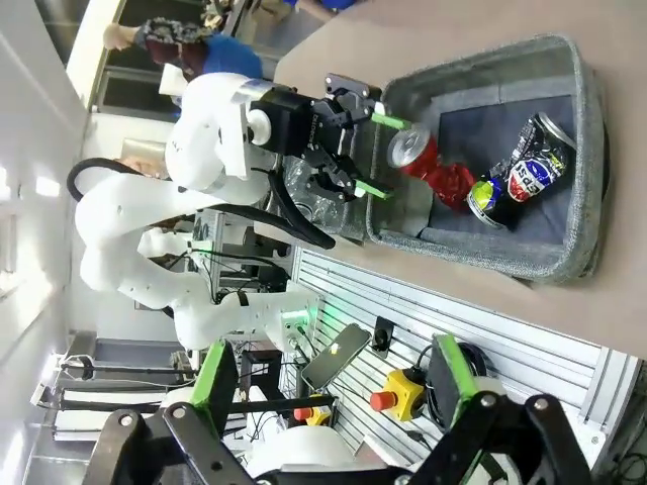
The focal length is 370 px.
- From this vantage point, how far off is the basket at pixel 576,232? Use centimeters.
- Roughly 23.5 cm.
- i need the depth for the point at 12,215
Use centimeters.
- Maybe 246.6 cm.
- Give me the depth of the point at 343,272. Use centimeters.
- Somewhere near 94.4 cm.
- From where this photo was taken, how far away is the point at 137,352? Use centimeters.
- 493.4 cm.
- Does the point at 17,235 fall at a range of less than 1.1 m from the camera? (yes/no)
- No
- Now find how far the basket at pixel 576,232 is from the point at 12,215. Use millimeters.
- Somewhere around 3786 mm.
